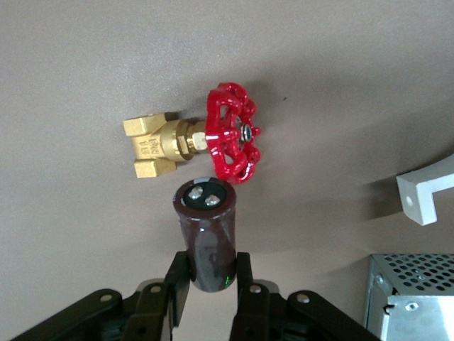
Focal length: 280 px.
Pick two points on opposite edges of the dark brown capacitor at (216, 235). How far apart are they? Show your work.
True size ~ 2.6 cm
Endpoints: (183, 235), (235, 235)
Size in pixels = 235 - 183 = 52 px
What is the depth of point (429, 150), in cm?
16.4
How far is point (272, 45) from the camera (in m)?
0.15
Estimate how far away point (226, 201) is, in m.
0.13
